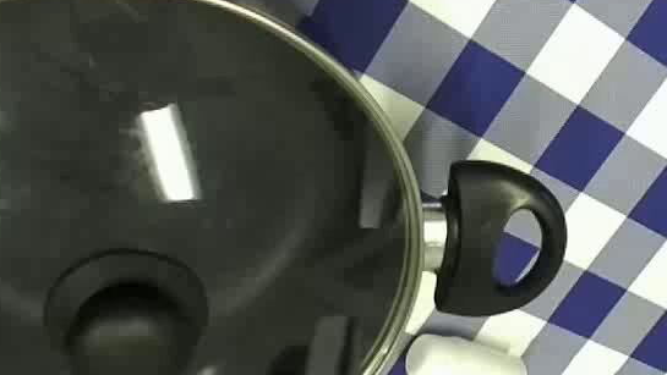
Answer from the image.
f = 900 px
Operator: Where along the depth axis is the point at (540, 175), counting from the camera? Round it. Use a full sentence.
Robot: Measured from the camera, the point at (540, 175) is 52 centimetres away.
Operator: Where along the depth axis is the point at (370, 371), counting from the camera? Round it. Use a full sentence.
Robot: Measured from the camera, the point at (370, 371) is 41 centimetres away.
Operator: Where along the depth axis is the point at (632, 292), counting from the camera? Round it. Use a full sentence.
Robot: Measured from the camera, the point at (632, 292) is 58 centimetres away.
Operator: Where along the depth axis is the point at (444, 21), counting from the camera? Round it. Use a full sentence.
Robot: Measured from the camera, the point at (444, 21) is 46 centimetres away.
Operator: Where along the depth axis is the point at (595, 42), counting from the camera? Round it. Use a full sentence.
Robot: Measured from the camera, the point at (595, 42) is 49 centimetres away.
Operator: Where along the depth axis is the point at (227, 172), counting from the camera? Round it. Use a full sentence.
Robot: Measured from the camera, the point at (227, 172) is 36 centimetres away.
